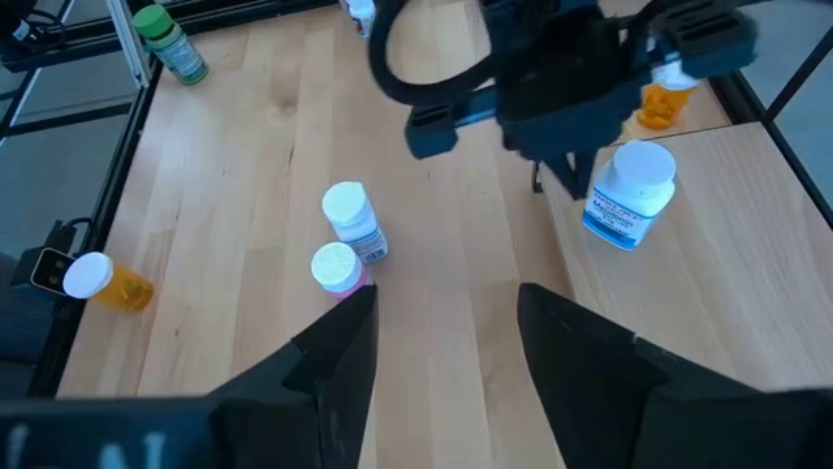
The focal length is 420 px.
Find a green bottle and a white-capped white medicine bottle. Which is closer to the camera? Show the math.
Green bottle: at (163, 34), depth ≈ 55.5 cm
White-capped white medicine bottle: at (634, 188), depth ≈ 28.3 cm
Compare the depths: 28.3 < 55.5
Closer to the camera: white-capped white medicine bottle
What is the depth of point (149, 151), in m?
0.567
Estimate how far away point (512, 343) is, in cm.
35.5
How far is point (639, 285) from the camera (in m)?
0.316
